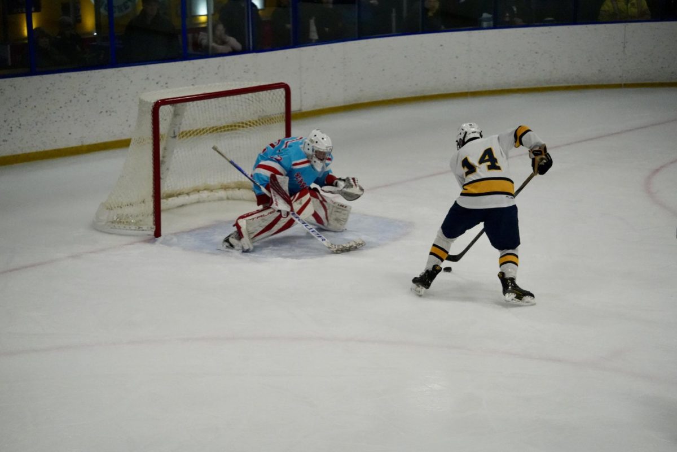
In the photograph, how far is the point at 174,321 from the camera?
8.39m

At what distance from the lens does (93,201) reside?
501 inches

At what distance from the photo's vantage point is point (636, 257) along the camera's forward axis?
397 inches

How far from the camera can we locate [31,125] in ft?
48.2

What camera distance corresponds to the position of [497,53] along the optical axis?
20609 mm

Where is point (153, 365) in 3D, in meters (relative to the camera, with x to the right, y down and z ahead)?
(-0.74, 0.55, 7.47)

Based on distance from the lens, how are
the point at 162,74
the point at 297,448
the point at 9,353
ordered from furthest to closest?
the point at 162,74 → the point at 9,353 → the point at 297,448

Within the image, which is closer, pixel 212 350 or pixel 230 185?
pixel 212 350

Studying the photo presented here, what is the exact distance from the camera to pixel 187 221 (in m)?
11.6

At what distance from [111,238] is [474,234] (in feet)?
6.97

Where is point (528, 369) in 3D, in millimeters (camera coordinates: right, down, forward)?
(741, 558, 7344)

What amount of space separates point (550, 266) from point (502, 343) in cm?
207

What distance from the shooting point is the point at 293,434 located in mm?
6312

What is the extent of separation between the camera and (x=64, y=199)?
42.1 ft

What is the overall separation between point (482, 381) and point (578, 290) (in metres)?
2.09

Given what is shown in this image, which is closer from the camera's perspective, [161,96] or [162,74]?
[161,96]

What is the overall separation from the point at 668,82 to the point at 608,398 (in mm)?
14883

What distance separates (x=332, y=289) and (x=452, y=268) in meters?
0.93

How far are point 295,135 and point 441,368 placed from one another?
9.31m

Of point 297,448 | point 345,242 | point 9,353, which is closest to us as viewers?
point 297,448

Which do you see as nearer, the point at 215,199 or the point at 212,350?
the point at 212,350

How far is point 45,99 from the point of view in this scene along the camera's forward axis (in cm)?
1470

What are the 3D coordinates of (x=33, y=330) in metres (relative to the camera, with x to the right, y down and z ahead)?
(-1.33, 0.45, 8.22)
